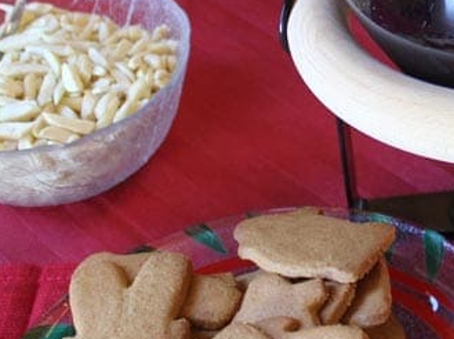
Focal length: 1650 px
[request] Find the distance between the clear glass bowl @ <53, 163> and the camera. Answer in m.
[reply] Roughly 0.690 metres
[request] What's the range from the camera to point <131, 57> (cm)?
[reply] Roughly 75.6 centimetres
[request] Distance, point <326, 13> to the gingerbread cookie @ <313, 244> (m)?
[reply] Roughly 0.091 metres
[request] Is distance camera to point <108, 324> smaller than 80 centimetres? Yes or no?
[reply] Yes
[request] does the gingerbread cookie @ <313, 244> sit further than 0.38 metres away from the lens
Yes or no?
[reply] Yes
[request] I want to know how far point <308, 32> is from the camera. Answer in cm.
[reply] Roughly 63.3 centimetres
